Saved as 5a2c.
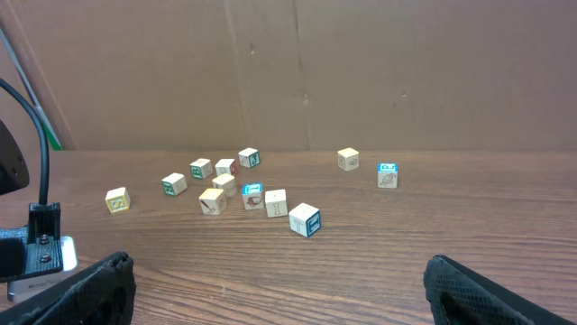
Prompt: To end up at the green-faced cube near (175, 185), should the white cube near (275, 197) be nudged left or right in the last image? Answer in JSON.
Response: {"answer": "left"}

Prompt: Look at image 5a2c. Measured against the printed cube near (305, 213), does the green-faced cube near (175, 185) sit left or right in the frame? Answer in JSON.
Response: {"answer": "left"}

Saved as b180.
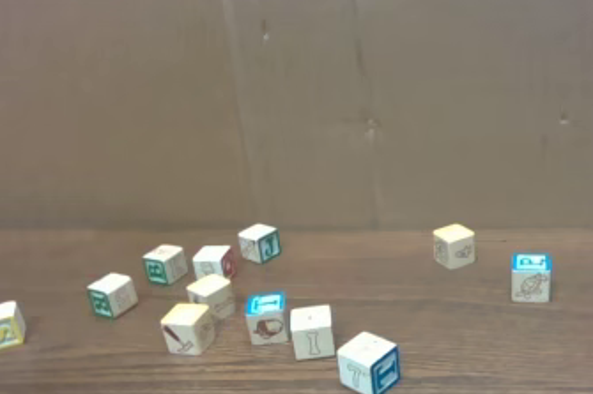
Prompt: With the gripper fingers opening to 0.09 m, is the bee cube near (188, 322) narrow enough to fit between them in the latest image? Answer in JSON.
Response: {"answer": true}

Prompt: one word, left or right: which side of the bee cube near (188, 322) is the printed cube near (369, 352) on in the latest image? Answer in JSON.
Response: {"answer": "right"}

